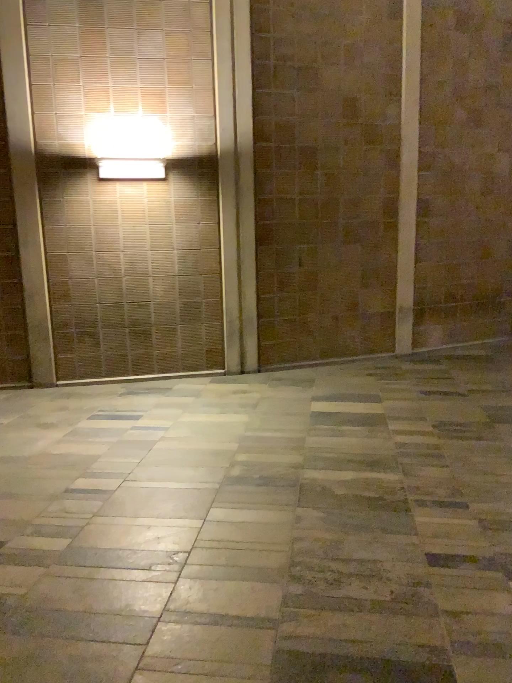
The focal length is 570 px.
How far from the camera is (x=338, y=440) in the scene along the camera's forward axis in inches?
156

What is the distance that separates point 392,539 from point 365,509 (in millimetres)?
306

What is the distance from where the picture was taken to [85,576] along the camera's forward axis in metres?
2.42

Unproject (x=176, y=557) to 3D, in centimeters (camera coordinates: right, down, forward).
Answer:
(-35, 101, 255)

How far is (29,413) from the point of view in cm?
465

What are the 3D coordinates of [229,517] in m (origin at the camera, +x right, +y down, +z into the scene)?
(-0.13, 0.94, 2.90)

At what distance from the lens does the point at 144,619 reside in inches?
84.4

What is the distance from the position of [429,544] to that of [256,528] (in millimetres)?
818

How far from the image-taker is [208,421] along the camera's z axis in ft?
14.5

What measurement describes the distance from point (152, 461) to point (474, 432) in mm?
2256

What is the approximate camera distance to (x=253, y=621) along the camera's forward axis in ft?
6.93

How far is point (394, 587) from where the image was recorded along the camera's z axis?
230 centimetres

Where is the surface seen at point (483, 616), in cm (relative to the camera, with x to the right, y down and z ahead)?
(85, 105, 212)

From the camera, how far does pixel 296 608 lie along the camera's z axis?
2180 mm

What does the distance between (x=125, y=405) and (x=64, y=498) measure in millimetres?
1732

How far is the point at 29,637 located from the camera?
2057mm

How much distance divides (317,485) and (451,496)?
72 centimetres
